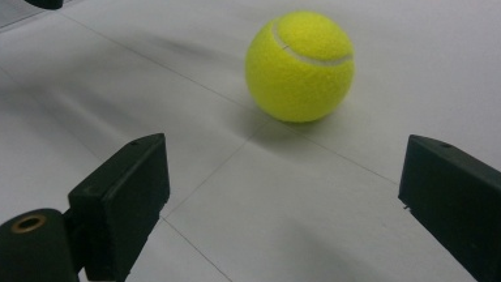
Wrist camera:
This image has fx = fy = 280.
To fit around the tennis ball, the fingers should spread 2.4 in.
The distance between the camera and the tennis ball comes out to 5.8 in.
